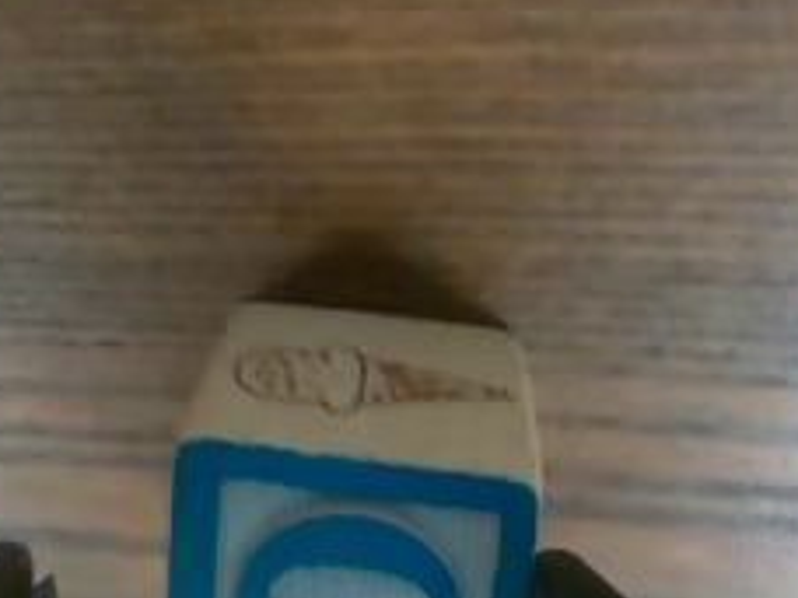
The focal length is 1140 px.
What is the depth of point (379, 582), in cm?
8.9
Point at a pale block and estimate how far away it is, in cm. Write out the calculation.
Location: (358, 459)
Opposite edges: (177, 516), (531, 559)
Apparent size = √((531 − 177)² + (559 − 516)²) = 357 px
Physical size ≈ 2.8 cm
Depth = focal length × physical size ÷ apparent size = 1140 × 2.8 ÷ 357 = 8.9 cm
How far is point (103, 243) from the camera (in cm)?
12.2
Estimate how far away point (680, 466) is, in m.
0.12
